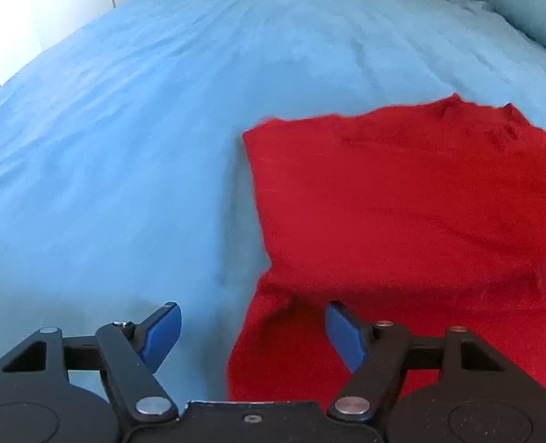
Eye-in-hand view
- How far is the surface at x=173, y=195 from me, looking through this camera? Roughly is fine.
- The depth is 0.22 m.
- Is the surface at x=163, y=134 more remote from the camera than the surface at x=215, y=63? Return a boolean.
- False
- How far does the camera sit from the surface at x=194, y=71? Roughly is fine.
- It's roughly 0.36 m from the lens.
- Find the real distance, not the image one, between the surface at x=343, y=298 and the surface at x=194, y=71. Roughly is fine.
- That's roughly 0.32 m.
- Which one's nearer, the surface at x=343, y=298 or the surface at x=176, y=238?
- Going with the surface at x=343, y=298.
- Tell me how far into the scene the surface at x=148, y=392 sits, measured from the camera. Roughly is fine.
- 0.06 m from the camera.
